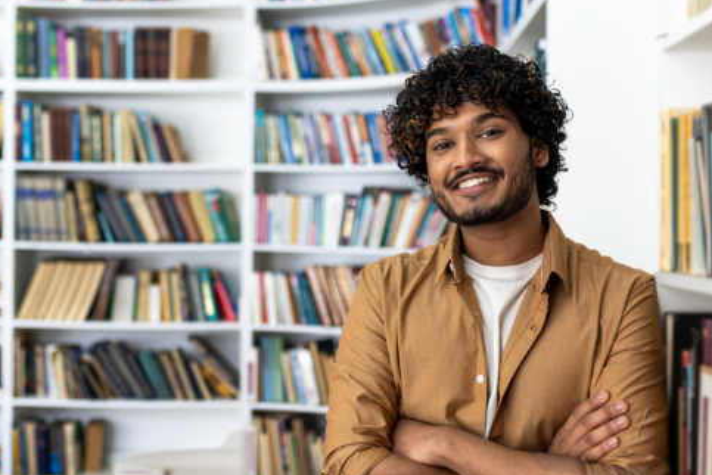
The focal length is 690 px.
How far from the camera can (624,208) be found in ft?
5.54

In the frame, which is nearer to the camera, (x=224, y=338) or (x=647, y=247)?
(x=647, y=247)

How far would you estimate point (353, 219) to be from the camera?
9.63ft

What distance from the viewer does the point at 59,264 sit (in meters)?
3.04

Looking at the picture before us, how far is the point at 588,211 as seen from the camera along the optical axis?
1.69 meters

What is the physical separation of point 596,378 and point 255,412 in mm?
2070

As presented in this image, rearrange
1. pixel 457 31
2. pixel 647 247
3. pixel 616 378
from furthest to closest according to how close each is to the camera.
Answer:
pixel 457 31, pixel 647 247, pixel 616 378

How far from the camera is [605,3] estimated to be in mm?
1706

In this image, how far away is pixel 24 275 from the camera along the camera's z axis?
3149 millimetres

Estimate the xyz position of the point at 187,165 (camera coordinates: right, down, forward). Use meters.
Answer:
(-0.73, -0.31, 2.99)

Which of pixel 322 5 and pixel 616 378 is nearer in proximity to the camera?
pixel 616 378

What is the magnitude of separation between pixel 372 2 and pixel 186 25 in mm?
911

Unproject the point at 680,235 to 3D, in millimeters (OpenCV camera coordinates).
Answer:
(516, -3, 1087)

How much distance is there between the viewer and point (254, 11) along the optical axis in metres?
3.02

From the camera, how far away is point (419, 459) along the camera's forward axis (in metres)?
1.19

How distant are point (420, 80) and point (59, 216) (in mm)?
2140

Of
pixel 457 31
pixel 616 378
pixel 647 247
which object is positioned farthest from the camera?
pixel 457 31

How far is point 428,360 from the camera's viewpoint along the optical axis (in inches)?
50.5

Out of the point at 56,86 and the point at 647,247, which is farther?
the point at 56,86

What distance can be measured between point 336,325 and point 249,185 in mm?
715

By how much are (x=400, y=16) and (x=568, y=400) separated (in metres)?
2.41

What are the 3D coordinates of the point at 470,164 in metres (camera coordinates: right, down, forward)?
(0.22, -0.14, 1.30)

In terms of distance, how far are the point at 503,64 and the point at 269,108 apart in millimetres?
1949
